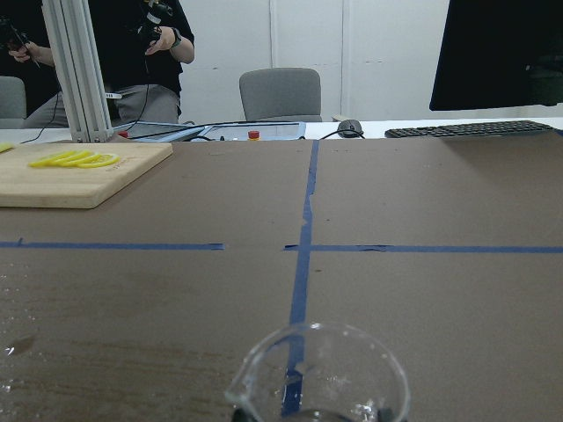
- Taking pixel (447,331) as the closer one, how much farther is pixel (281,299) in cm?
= 3.8
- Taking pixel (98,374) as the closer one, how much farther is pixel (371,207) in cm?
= 20.5
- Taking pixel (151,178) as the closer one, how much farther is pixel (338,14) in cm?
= 179.7
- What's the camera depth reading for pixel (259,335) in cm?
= 25.1
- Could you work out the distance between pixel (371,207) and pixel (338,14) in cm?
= 223.5
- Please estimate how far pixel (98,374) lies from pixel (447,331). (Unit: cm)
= 20.5
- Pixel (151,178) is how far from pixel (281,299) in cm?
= 33.6
